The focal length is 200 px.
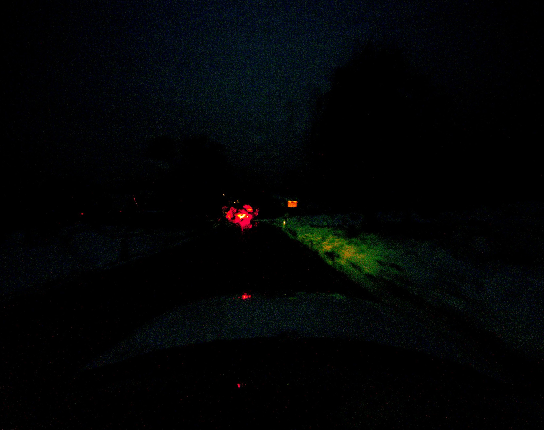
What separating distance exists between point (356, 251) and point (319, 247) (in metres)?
2.37

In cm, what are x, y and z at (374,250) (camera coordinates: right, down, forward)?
(289, 106, 596)

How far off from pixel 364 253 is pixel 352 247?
0.99 meters

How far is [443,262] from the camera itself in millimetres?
3982

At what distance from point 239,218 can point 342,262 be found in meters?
39.5

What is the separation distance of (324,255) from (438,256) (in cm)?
338

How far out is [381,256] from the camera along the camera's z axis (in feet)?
17.4

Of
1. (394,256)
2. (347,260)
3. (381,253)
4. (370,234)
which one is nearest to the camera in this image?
(394,256)

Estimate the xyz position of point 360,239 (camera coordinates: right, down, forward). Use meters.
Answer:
(3.20, 0.97, 7.65)

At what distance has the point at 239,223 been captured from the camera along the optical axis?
1742 inches

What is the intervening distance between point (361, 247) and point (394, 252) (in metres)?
1.35

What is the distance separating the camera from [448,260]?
4034mm

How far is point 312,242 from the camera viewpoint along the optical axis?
9.66 m

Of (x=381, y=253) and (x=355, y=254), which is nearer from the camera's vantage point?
(x=381, y=253)

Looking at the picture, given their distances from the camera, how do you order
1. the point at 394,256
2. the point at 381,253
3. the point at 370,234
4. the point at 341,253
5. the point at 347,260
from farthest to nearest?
the point at 370,234
the point at 341,253
the point at 347,260
the point at 381,253
the point at 394,256

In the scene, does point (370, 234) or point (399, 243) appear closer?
point (399, 243)

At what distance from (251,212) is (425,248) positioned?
5005cm

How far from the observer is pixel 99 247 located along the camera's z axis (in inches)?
789

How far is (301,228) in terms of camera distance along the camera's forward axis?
1951cm

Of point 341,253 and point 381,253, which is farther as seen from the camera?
point 341,253

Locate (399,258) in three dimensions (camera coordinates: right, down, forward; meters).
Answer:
(2.94, 1.06, 4.81)

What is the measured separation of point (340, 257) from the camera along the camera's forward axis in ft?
20.8

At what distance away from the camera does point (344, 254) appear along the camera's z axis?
6.44m
